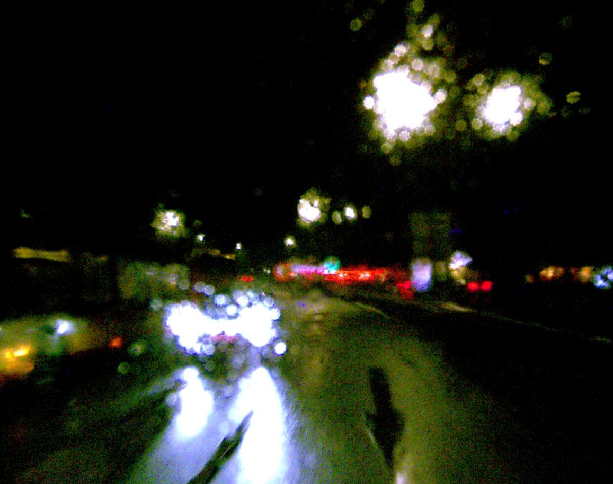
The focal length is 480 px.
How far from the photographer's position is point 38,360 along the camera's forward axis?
24.6 feet

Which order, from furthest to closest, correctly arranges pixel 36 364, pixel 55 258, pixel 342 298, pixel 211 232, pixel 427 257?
1. pixel 211 232
2. pixel 342 298
3. pixel 427 257
4. pixel 55 258
5. pixel 36 364

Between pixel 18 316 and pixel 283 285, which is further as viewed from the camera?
pixel 283 285

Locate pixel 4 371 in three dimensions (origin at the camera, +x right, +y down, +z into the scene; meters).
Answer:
(-4.12, 1.80, 7.04)

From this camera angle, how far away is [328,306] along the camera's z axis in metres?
32.4

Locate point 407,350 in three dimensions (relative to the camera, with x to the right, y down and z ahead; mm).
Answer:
(2487, 2622, 11311)

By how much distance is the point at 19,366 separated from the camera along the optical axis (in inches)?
289

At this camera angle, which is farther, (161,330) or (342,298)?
(342,298)

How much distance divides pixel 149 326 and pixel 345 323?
27.8ft

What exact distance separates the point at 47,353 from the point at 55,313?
66cm

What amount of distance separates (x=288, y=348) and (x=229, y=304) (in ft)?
6.29

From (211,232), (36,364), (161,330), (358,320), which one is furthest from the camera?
(211,232)

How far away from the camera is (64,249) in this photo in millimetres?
8754

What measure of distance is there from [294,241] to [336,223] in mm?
6728

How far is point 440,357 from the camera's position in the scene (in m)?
9.94

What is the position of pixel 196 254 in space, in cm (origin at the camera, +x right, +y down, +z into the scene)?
(-345, 45, 1605)

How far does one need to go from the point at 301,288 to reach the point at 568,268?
3399 cm

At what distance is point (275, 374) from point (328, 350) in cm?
295

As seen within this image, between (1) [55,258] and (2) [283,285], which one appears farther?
(2) [283,285]

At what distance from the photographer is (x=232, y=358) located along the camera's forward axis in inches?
401

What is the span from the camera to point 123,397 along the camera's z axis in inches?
307

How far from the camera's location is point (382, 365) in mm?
9372

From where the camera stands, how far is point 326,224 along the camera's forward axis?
6584cm
